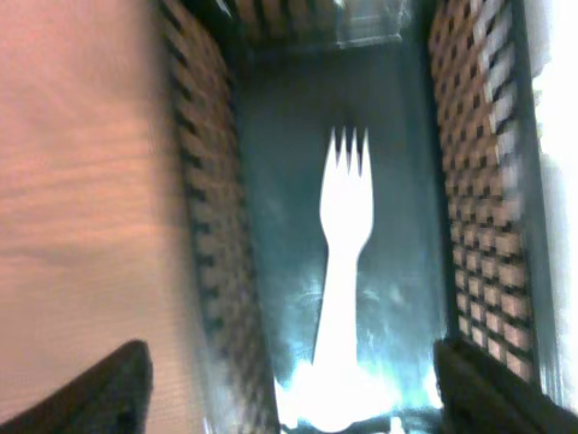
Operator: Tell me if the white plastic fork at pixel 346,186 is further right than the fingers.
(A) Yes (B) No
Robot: A
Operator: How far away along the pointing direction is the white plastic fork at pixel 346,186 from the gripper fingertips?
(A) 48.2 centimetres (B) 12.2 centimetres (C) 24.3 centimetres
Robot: B
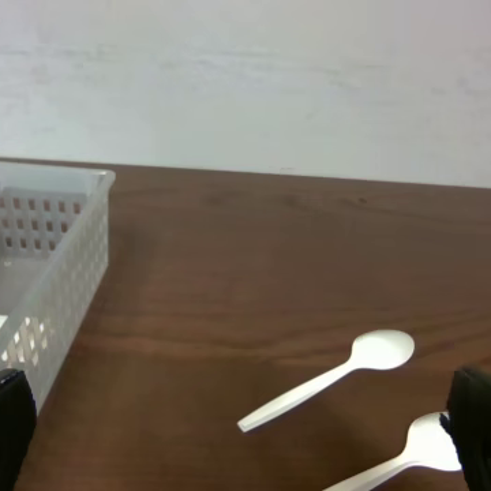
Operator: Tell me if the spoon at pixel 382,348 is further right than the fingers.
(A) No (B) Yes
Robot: B
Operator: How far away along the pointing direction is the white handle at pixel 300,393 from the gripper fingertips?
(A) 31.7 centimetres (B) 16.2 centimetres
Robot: B
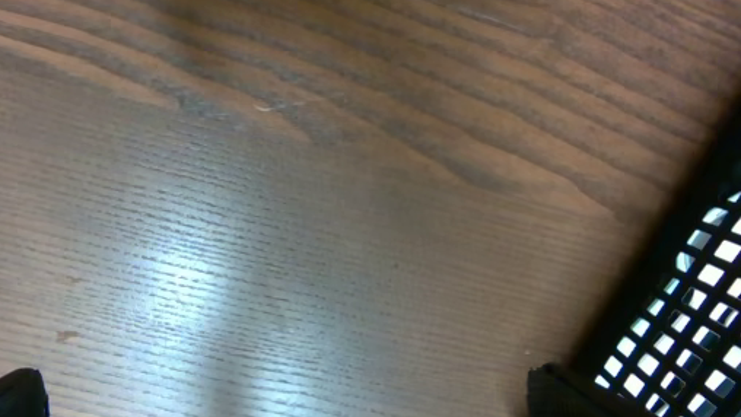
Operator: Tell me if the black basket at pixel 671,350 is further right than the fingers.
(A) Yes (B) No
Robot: A
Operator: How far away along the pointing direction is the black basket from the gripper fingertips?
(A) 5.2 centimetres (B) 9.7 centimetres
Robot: B
